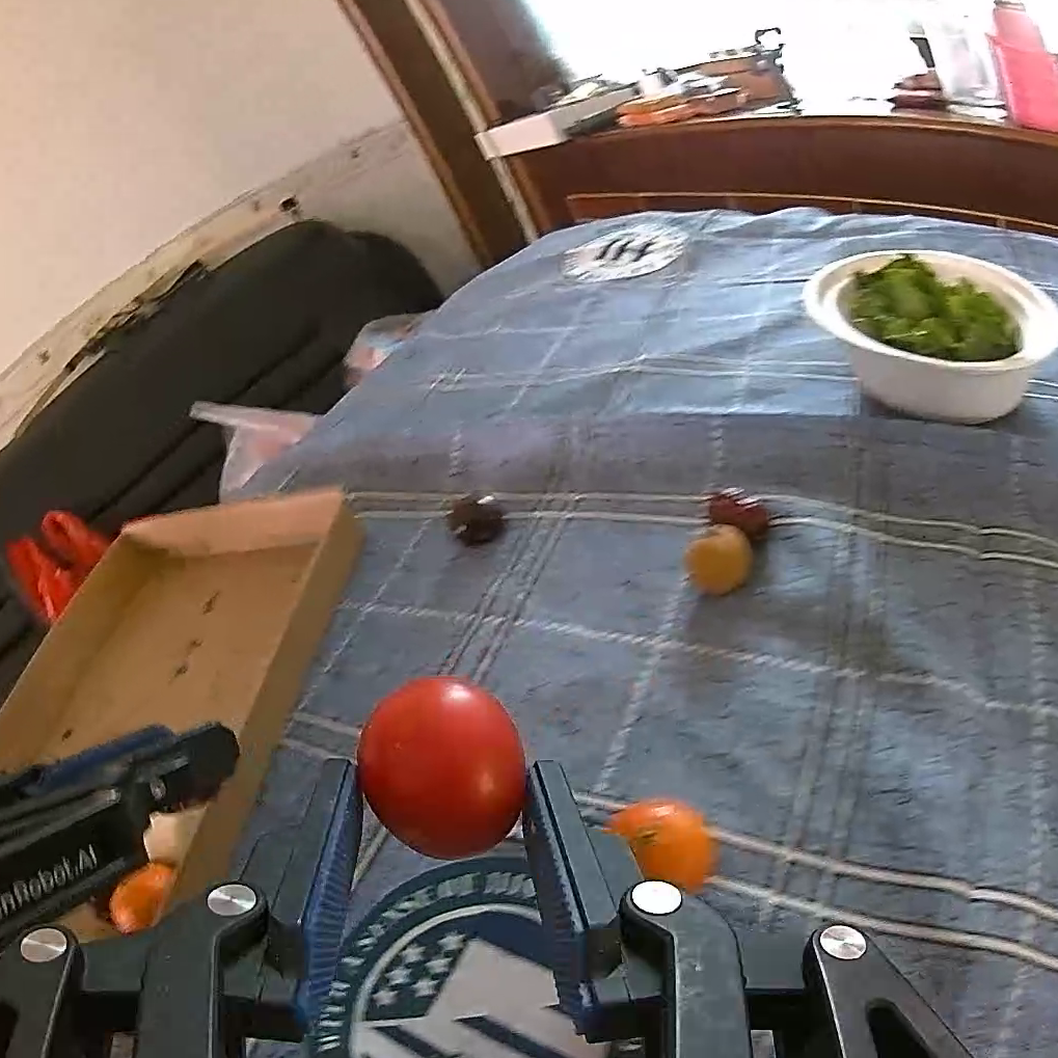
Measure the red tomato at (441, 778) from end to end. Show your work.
Actual size ≈ 3.3 cm
Edge pixels: (441, 677), (441, 858)
Size in the image = 858 - 677 = 181 px
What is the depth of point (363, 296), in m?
1.193
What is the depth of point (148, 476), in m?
1.097
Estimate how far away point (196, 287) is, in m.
1.132
